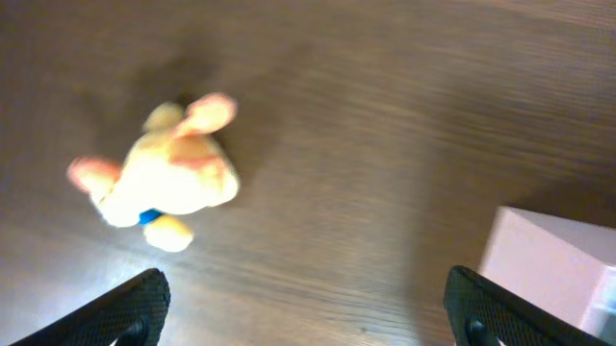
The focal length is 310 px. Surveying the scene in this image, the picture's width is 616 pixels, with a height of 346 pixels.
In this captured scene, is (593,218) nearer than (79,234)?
Yes

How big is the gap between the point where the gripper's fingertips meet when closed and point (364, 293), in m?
0.198

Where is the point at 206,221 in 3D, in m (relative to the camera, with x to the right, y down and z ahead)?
(-0.095, 0.044, 0.286)

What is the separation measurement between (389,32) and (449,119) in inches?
3.25

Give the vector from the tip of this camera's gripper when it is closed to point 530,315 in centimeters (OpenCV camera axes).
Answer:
(4.6, -0.5, -3.2)

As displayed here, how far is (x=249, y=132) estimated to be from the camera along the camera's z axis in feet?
0.878

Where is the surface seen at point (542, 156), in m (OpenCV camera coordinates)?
(0.177, -0.013, 0.236)

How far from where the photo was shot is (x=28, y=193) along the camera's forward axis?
1.015ft

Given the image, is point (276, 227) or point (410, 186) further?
point (276, 227)

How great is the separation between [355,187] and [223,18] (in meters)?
0.178

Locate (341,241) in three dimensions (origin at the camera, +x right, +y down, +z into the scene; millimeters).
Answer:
(27, 59, 270)

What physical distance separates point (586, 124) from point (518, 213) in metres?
0.083

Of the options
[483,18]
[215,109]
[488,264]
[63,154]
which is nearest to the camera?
[215,109]

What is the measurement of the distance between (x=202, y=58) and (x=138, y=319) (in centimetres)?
23.4

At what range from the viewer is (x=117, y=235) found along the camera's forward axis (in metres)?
0.302

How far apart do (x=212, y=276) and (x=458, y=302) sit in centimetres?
25.2

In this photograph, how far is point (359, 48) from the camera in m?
0.245

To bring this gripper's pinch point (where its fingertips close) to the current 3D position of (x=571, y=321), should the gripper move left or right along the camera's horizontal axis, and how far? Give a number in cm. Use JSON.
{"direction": "right", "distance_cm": 13.4}

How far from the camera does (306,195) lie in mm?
269

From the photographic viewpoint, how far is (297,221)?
273 millimetres

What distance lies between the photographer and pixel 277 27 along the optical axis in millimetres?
251

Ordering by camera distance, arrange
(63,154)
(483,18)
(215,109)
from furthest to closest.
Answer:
(63,154) > (483,18) > (215,109)

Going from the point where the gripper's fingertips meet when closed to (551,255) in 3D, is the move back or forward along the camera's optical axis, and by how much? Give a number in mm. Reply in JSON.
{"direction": "forward", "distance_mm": 87}

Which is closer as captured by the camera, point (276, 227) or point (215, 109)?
point (215, 109)

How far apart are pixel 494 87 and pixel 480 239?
12.1 centimetres

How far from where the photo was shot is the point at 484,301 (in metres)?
0.075

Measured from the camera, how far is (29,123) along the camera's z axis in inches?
11.71
